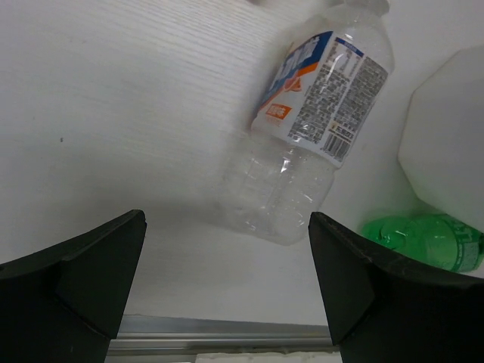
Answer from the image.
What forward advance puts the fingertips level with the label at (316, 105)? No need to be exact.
Approximately 7 centimetres.
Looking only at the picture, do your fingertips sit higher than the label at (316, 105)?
No.
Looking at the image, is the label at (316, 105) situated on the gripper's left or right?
The label at (316, 105)? right.
